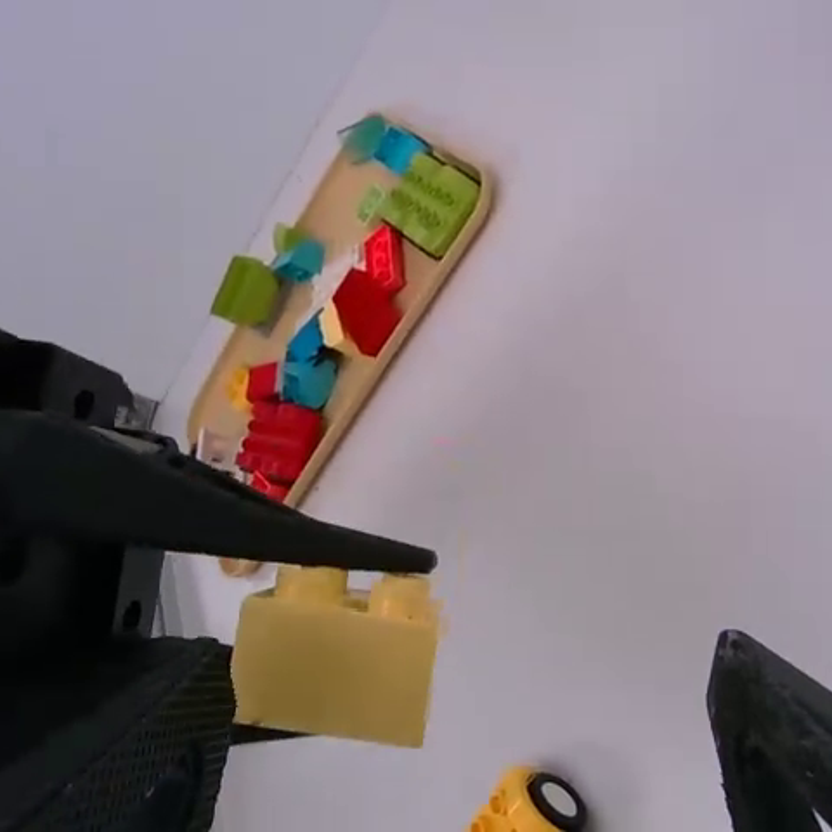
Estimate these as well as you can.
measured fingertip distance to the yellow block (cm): 3
